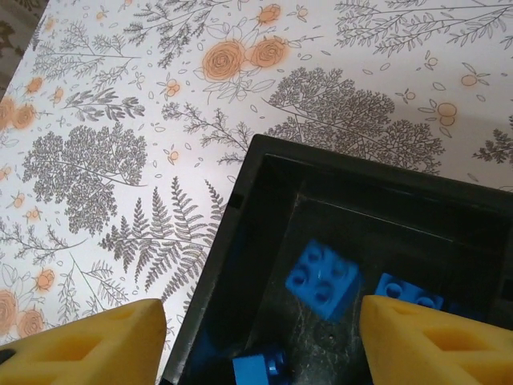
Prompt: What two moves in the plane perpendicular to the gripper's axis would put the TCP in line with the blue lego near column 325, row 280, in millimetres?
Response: right 37 mm / down 48 mm

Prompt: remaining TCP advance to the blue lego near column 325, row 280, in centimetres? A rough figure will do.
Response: approx. 7 cm

